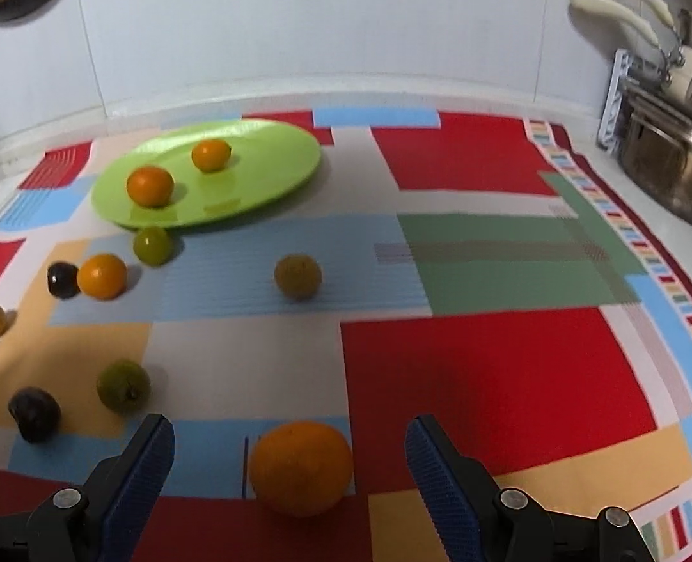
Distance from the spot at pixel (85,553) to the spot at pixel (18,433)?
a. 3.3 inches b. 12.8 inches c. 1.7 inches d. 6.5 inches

d. 6.5 inches

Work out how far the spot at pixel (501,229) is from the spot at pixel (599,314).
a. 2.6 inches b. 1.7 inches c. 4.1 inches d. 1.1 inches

c. 4.1 inches

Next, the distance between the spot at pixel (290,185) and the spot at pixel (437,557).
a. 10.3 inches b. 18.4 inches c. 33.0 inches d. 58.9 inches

a. 10.3 inches

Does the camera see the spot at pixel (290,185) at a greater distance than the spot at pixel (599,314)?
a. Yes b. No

a. Yes

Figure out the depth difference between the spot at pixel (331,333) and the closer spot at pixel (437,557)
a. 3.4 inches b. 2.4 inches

a. 3.4 inches

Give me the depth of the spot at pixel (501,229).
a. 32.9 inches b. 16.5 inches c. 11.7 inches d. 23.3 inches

c. 11.7 inches

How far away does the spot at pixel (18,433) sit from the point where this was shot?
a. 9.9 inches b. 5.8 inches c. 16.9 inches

b. 5.8 inches

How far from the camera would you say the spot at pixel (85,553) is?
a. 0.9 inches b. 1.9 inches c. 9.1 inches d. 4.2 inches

b. 1.9 inches

